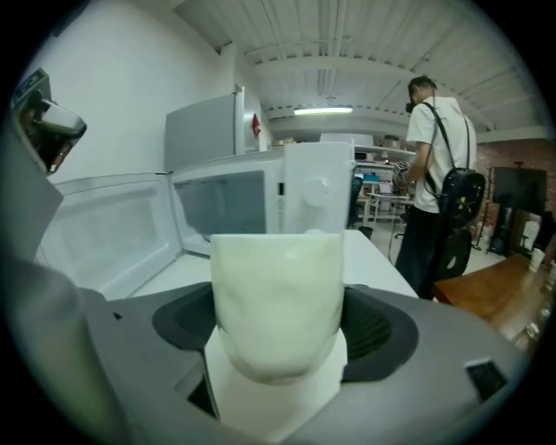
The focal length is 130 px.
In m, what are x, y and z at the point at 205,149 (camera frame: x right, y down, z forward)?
(-0.411, -0.396, 0.619)

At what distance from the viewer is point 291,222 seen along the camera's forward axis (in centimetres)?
20.8

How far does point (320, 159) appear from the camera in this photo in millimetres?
175

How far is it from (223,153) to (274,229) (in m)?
0.601

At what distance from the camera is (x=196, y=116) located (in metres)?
0.561

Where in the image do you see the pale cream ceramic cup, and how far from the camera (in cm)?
[276, 304], 5.6 cm

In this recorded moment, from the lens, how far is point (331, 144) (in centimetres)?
16.5

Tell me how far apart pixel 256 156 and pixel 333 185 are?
149 mm

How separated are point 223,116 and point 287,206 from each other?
2.376 ft

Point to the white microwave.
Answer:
(261,201)

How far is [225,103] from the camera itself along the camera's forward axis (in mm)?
545

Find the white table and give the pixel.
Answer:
[373, 261]

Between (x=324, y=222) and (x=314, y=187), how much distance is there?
55mm

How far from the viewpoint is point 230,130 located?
1.939 feet

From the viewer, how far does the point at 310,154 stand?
0.579 feet

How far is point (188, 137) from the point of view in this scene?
59.6cm

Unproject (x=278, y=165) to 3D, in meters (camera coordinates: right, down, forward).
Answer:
(-0.002, -0.100, 0.225)
